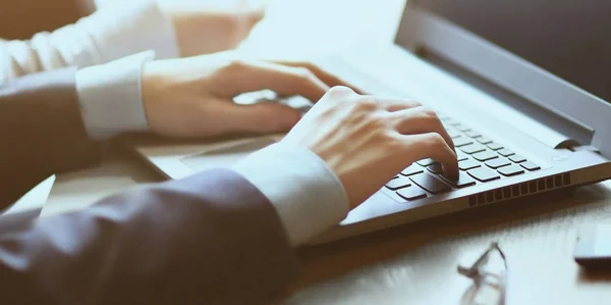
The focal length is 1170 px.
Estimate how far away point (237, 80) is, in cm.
91.4
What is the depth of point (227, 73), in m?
0.914
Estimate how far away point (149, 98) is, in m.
0.907
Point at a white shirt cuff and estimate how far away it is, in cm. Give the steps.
Position in the image: (297, 189)
Edge pixels: (255, 152), (336, 224)
Apparent size = √((336 - 255)² + (224 - 152)²) = 108 px
Actual size ≈ 7.0 cm
Depth = focal length × actual size / apparent size = 1170 × 7.0 / 108 = 75.8 cm
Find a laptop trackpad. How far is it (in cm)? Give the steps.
Position in the image: (225, 154)
Edge pixels: (184, 164), (274, 140)
Apparent size = √((274 - 184)² + (164 - 140)²) = 93 px
Actual size ≈ 7.0 cm
Depth = focal length × actual size / apparent size = 1170 × 7.0 / 93 = 88.1 cm
